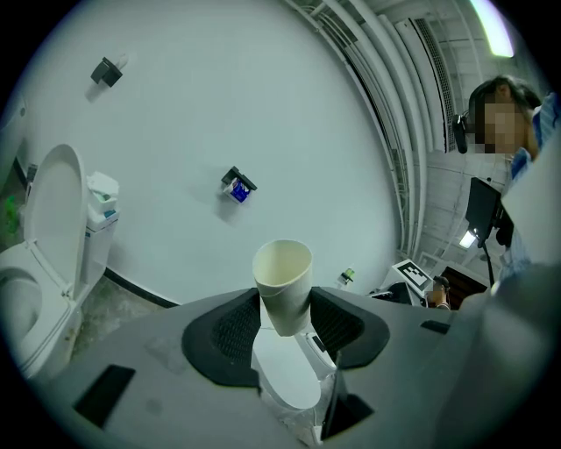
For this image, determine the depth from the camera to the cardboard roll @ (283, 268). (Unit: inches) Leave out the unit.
3.9
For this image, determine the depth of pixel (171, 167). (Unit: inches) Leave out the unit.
20.8
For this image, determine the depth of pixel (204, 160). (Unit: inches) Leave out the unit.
23.6
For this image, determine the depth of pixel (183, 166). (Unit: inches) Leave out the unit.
21.9
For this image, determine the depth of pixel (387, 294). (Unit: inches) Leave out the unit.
4.6
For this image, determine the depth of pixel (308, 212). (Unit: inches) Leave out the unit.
40.5
